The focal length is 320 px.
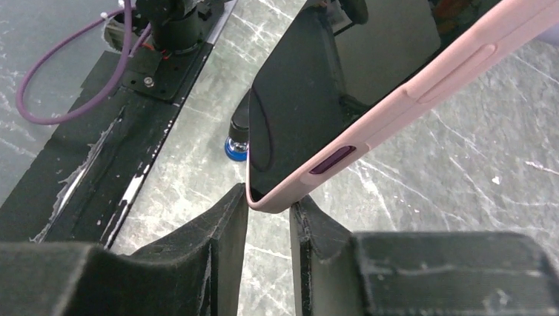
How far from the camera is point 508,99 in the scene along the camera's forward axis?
1.653ft

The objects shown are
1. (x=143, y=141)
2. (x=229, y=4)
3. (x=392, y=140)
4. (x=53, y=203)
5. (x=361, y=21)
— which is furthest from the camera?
(x=229, y=4)

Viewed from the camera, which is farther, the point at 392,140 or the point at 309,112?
the point at 392,140

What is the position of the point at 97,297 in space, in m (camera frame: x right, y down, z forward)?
(-0.021, 0.016, 0.037)

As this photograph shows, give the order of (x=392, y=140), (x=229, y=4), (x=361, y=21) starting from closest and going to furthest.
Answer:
(x=361, y=21), (x=392, y=140), (x=229, y=4)

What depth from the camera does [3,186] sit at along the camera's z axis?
341 mm

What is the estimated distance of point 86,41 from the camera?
17.04 inches

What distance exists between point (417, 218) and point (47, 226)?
0.415 m

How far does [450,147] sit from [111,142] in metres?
0.444

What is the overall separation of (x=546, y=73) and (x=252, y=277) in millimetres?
594

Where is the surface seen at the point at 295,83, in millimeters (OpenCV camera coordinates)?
(6, -28, 122)

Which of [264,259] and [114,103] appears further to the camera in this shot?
[114,103]

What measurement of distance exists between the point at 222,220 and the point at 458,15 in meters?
0.081

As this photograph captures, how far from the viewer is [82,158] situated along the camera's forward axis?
0.365 meters

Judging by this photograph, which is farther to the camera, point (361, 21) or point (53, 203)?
point (53, 203)

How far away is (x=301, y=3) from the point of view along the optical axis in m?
0.531

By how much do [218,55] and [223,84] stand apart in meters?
0.052

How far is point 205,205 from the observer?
1.204 ft

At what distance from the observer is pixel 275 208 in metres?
0.127

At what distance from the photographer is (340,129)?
0.285ft

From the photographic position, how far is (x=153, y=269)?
0.147 feet

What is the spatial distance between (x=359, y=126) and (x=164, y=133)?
0.354m

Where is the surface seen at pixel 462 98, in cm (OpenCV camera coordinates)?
(28.4, -9.3, 49.1)
